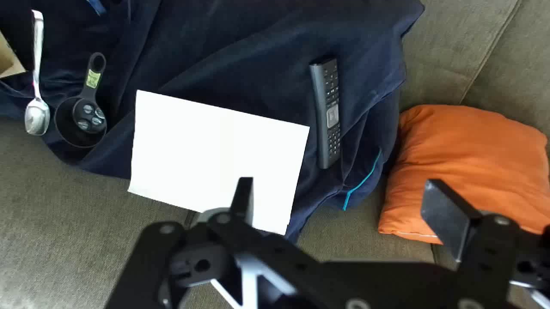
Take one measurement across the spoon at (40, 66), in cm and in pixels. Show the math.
Real span ~ 19.9 cm
Endpoints: (36, 135), (43, 20)
Span in pixels = sqrt((43 - 36)**2 + (135 - 20)**2) = 115 px
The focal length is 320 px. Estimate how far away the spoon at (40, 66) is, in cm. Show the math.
Distance = focal length * real span / span in pixels = 320 * 19.9 / 115 = 55.4 cm
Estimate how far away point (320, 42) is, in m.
0.488
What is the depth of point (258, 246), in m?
0.092
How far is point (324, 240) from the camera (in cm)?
62.4
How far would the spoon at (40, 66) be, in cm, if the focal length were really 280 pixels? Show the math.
Distance = focal length * real span / span in pixels = 280 * 19.9 / 115 = 48.5 cm
